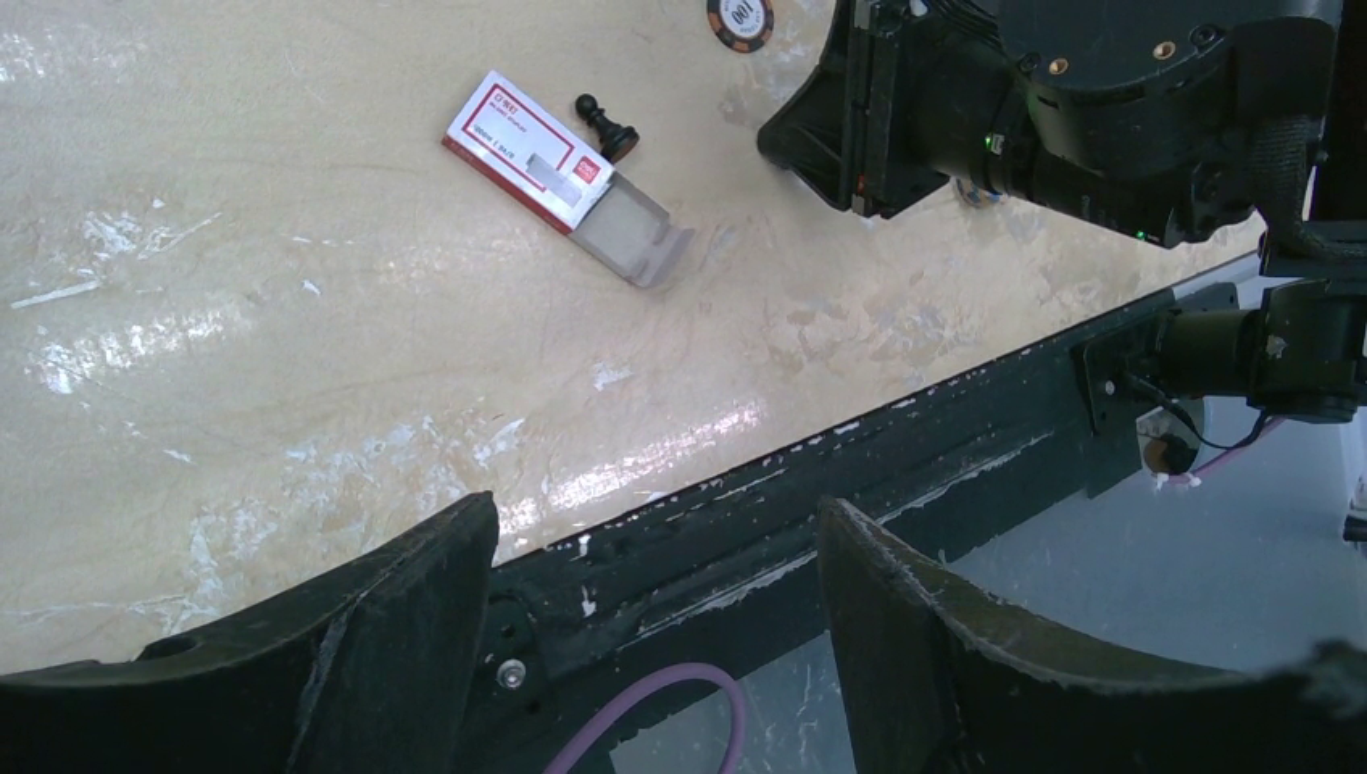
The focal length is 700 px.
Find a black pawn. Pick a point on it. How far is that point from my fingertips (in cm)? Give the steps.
Where the fingertips would meet: pixel (656, 507), depth: about 14.8 cm
Black pawn: pixel (619, 137), depth: about 32.1 cm
Ahead = object depth - fingertip depth = 32.1 - 14.8 = 17.3 cm
Right of the fingertips: about -2.7 cm
Down from the fingertips: about -14.3 cm
Distance = sqrt(ahead^2 + right^2 + down^2) = sqrt(17.3^2 + (-2.7)^2 + (-14.3)^2) = 22.6 cm
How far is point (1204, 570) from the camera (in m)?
0.57
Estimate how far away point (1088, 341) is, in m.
0.49
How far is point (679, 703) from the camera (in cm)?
36.2
